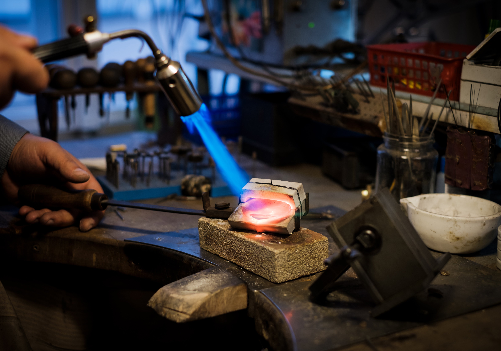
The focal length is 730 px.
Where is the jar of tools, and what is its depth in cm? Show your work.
Pixel: (406, 165)
Edges: (391, 193), (426, 135)
Apparent size = √((426 − 391)² + (193 − 135)²) = 68 px
True size ≈ 10.4 cm
Depth = focal length × true size / apparent size = 730 × 10.4 / 68 = 111.6 cm
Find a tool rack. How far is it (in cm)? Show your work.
Pixel: (55, 95)
Edges: (38, 114), (158, 85)
Apparent size = √((158 − 38)² + (114 − 85)²) = 123 px
True size ≈ 25.9 cm
Depth = focal length × true size / apparent size = 730 × 25.9 / 123 = 153.7 cm
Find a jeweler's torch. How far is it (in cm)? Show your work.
Pixel: (162, 62)
Edges: (35, 47), (201, 99)
Apparent size = √((201 − 35)² + (99 − 47)²) = 174 px
True size ≈ 22.6 cm
Depth = focal length × true size / apparent size = 730 × 22.6 / 174 = 94.8 cm
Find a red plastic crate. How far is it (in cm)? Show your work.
Pixel: (418, 66)
Edges: (369, 64), (461, 67)
Apparent size = √((461 − 369)² + (67 − 64)²) = 92 px
True size ≈ 15.2 cm
Depth = focal length × true size / apparent size = 730 × 15.2 / 92 = 120.6 cm
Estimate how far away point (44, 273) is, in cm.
117.4
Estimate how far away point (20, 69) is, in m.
0.775
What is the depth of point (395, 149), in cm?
111.9
